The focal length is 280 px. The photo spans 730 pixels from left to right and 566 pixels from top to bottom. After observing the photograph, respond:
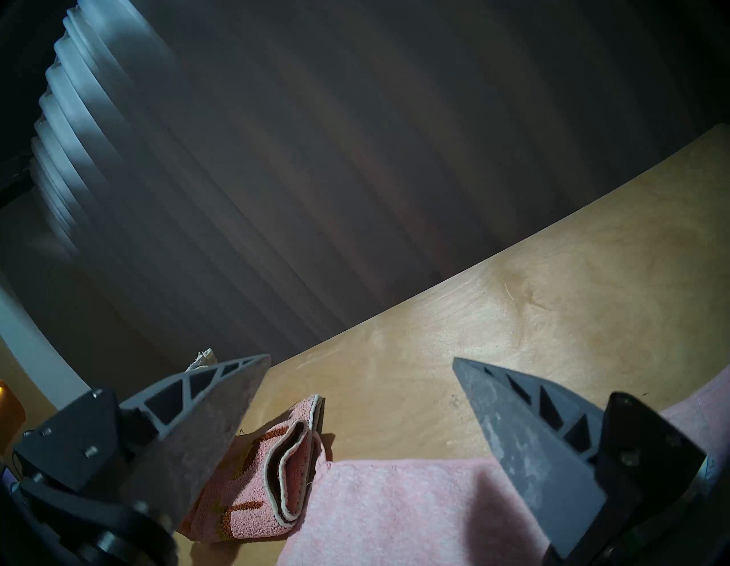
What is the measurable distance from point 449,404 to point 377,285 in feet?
2.755

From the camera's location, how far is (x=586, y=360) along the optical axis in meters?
0.158

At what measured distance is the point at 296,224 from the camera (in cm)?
100.6

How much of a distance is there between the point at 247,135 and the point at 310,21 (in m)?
0.404

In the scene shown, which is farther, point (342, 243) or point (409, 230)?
point (342, 243)

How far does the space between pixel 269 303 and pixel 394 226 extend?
69.7 cm

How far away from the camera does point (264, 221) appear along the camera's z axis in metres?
1.038

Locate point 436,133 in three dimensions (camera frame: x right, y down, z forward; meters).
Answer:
(0.204, -0.397, 0.716)

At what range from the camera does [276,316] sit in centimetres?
129.3

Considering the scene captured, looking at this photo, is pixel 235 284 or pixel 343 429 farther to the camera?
pixel 235 284

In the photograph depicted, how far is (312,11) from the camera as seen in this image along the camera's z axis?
2.050ft

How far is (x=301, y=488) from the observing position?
0.228m

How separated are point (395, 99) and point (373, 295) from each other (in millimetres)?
660

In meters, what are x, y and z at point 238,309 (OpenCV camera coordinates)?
(-0.604, 0.142, 1.341)

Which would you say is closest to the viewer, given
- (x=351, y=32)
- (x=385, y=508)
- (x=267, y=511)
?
(x=385, y=508)

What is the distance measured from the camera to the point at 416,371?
269 millimetres

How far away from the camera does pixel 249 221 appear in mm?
1059

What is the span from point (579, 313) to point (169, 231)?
1493mm

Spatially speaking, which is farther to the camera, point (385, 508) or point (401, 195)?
point (401, 195)

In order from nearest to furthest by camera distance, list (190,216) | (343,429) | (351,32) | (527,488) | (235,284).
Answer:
1. (527,488)
2. (343,429)
3. (351,32)
4. (190,216)
5. (235,284)

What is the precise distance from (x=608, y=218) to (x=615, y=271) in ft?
0.257

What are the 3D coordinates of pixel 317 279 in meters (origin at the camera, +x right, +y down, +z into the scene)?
(-0.173, -0.007, 1.111)

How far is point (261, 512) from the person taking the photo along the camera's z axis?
21.0 centimetres
